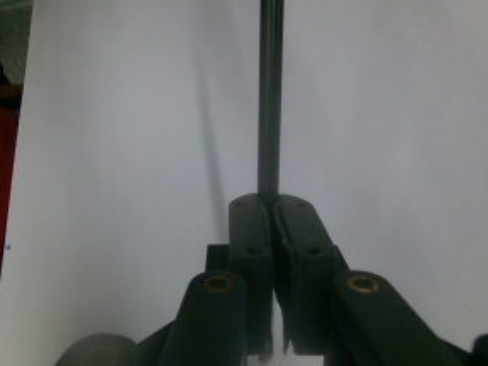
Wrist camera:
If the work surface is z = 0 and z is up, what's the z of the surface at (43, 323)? 0.0 cm.
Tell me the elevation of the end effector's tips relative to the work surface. 5.9 cm.
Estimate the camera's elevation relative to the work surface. 16.8 cm.
